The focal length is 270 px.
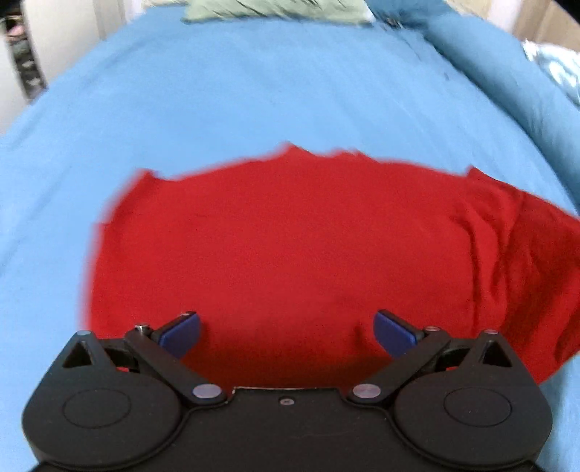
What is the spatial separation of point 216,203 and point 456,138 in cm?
37.2

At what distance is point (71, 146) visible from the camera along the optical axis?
0.261 meters

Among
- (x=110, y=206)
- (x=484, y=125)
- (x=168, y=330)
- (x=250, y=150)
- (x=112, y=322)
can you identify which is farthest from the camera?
(x=484, y=125)

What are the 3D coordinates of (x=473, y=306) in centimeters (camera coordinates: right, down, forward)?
(15.5, 4.5, 18.4)

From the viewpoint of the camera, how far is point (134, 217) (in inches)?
8.41

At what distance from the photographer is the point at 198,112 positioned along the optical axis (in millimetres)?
303

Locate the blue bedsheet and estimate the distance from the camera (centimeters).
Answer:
(253, 90), 34.0 centimeters

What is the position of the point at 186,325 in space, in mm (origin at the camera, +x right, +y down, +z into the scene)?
(-51, 37, 124)

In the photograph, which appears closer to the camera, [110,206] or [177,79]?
[110,206]

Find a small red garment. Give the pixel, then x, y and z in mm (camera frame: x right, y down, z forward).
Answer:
[275, 247], at (-10, -4, 206)

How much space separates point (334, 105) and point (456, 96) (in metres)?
0.355

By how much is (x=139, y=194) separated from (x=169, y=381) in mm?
216

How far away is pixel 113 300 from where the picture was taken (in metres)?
0.174

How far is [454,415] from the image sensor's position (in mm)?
45

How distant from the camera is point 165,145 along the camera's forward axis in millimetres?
267

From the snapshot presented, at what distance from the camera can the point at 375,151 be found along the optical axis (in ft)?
0.949

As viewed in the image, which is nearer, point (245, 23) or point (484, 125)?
point (484, 125)

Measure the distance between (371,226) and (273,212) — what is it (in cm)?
8.3

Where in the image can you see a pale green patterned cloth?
(275,9)

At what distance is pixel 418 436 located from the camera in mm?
42
